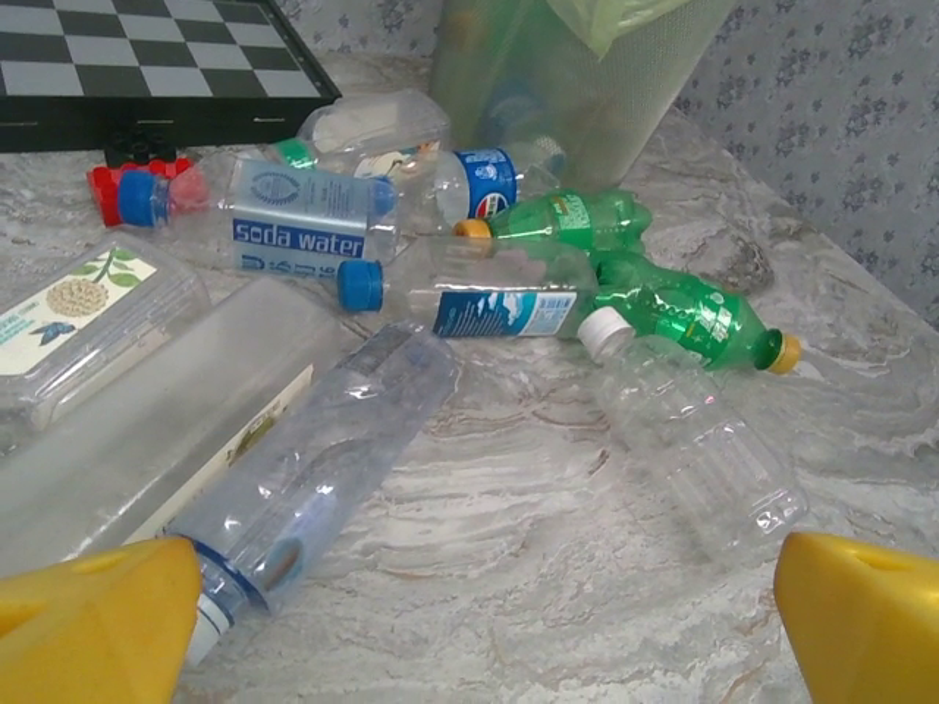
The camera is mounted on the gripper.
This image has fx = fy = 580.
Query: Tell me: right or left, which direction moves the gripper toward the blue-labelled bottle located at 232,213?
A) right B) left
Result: B) left
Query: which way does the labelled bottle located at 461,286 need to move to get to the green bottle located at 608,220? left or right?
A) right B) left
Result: A) right
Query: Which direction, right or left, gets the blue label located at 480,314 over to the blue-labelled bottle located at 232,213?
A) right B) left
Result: B) left
